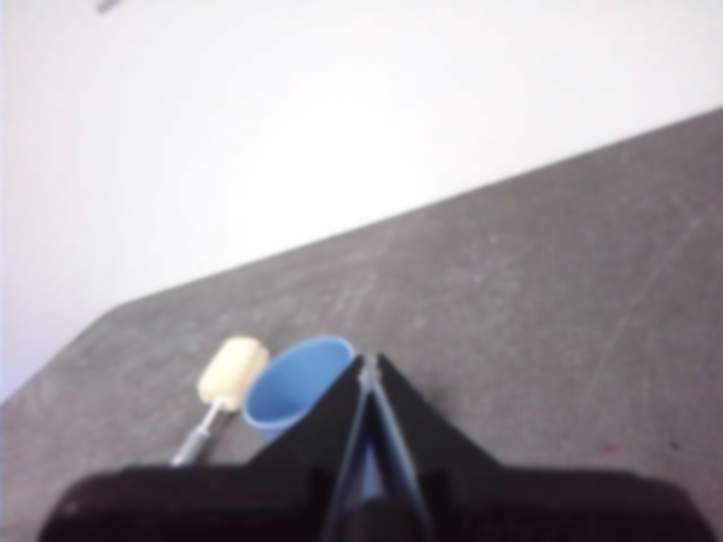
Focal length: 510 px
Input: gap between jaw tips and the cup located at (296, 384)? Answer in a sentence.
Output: The distance from the fingertips to the cup located at (296, 384) is 0.249 m.
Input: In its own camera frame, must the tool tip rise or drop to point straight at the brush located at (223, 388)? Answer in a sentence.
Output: In the gripper's camera frame, the direction toward the brush located at (223, 388) is down.
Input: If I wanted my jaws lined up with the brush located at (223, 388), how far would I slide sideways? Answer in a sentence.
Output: In the left-right direction, the brush located at (223, 388) is displaced from the claw by 0.149 m to the left.
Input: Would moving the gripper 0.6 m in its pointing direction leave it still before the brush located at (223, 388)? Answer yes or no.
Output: no
